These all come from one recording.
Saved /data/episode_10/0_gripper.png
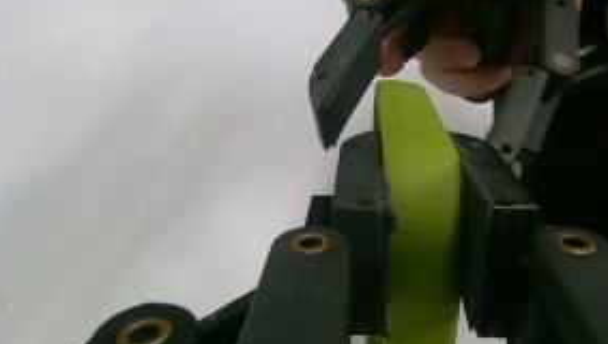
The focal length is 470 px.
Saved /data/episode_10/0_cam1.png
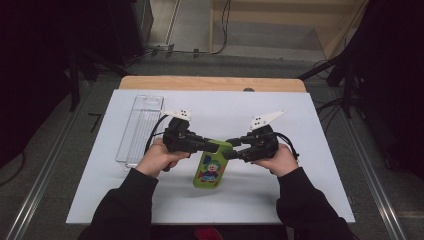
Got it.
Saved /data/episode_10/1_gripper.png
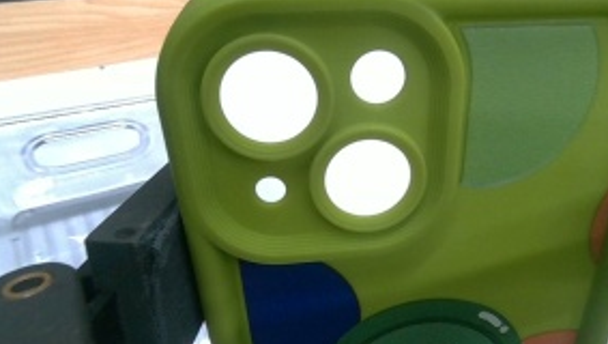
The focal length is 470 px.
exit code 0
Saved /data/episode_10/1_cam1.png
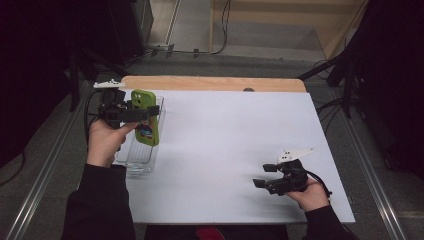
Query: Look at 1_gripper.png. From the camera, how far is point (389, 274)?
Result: About 3.0 inches from the camera.
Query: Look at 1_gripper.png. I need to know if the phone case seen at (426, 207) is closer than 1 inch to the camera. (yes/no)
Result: No.
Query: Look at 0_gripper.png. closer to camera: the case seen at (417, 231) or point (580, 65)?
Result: The case seen at (417, 231) is closer.
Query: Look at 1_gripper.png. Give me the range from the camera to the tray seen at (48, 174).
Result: Roughly 11.7 inches.
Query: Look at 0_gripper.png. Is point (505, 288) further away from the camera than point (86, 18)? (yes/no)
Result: No.
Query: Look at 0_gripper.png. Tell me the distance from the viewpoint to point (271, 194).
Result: The depth is 11.2 inches.
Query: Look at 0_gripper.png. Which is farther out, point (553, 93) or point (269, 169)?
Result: Point (269, 169) sits farther back.
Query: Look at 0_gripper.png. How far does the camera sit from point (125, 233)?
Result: 9.2 inches or so.
